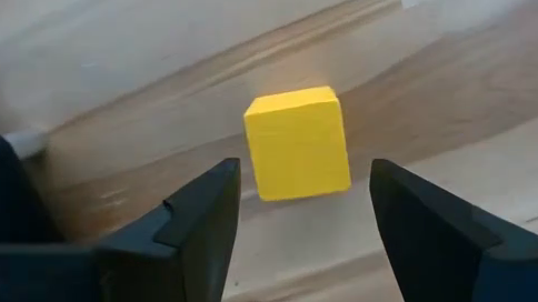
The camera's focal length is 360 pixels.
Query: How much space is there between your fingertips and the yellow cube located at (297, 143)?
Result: 11 millimeters
